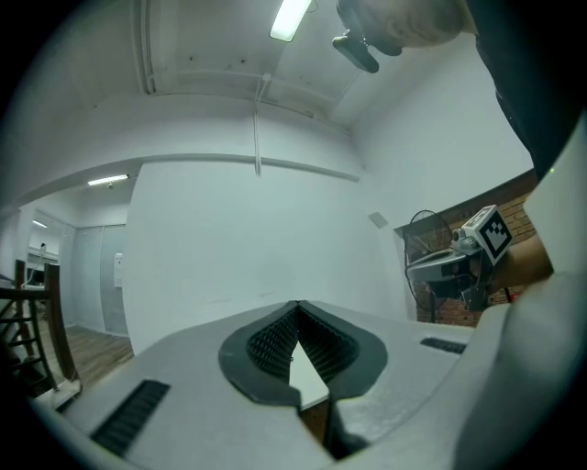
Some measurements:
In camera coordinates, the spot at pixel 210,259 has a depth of 2.7 feet.
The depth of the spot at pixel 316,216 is 4.0 feet.
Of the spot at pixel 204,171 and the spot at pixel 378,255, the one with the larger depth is the spot at pixel 378,255.
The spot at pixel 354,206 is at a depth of 4.9 feet.
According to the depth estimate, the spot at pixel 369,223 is 4.9 feet from the camera.
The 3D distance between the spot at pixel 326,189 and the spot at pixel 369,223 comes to 2.1 feet.
